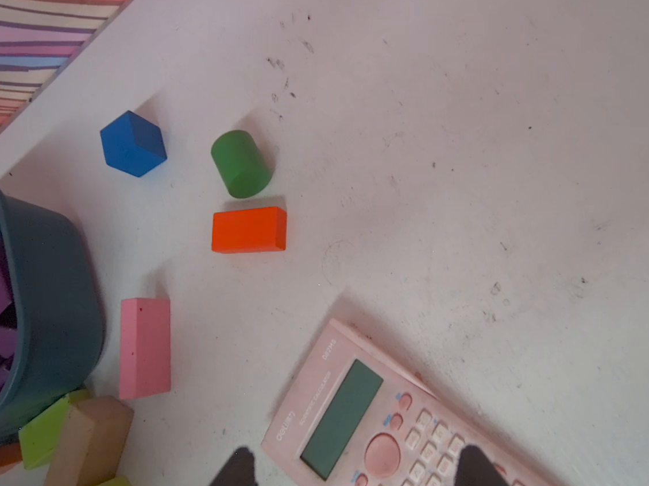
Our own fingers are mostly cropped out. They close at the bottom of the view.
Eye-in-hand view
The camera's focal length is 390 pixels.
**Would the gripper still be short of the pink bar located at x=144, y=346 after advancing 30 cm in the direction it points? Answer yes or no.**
no

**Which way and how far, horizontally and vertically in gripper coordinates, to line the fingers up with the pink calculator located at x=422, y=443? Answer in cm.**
Shift 3.4 cm right and 8.4 cm down.

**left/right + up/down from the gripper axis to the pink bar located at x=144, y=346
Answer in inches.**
The sideways and vertical offset from the gripper's axis to the pink bar located at x=144, y=346 is 5.6 in left and 3.2 in down.

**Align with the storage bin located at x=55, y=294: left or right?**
From what I can see, left.

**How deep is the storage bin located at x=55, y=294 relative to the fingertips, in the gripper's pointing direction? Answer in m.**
Something like 0.165 m.

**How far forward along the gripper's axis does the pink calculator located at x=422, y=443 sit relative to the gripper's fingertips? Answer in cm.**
Around 7.4 cm to go.

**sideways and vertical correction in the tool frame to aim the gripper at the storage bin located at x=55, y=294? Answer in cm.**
It's 21.1 cm left and 5.9 cm down in the gripper's frame.

